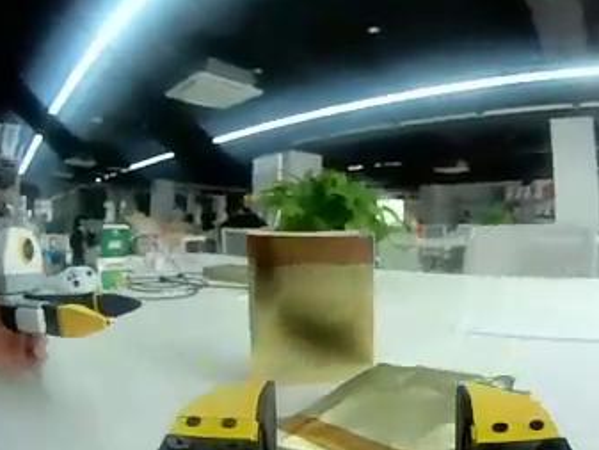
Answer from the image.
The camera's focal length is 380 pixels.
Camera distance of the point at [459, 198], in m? roughly 5.417 meters
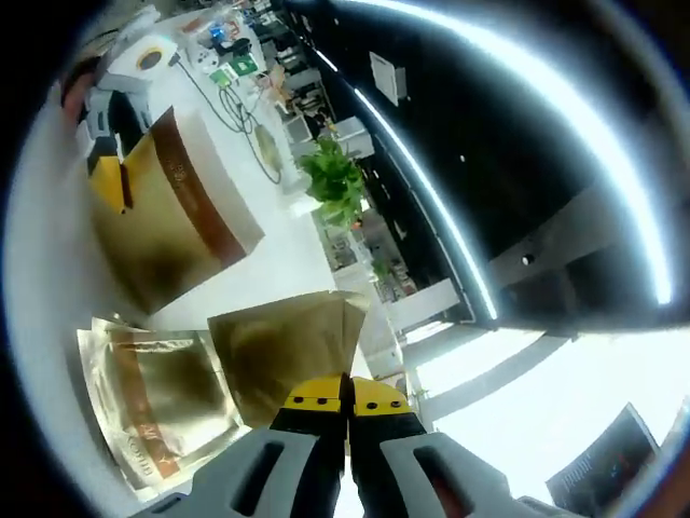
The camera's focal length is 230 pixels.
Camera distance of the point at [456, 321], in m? roughly 5.490 meters
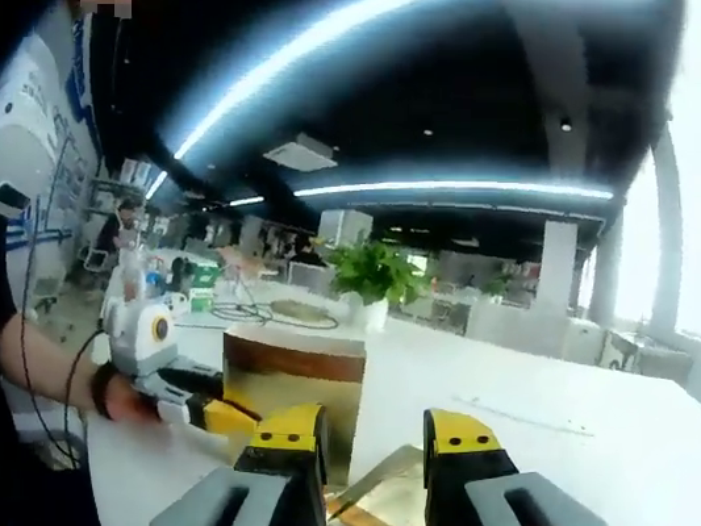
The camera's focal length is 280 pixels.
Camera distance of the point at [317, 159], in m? roughly 4.015 meters
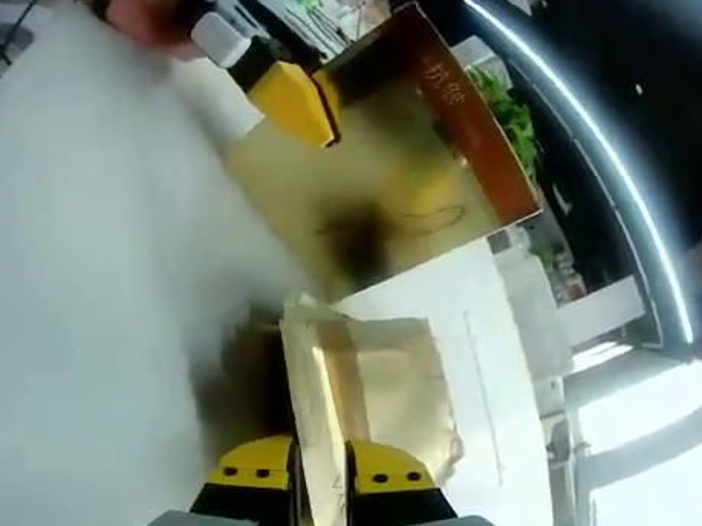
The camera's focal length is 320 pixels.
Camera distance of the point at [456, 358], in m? roughly 0.385 meters
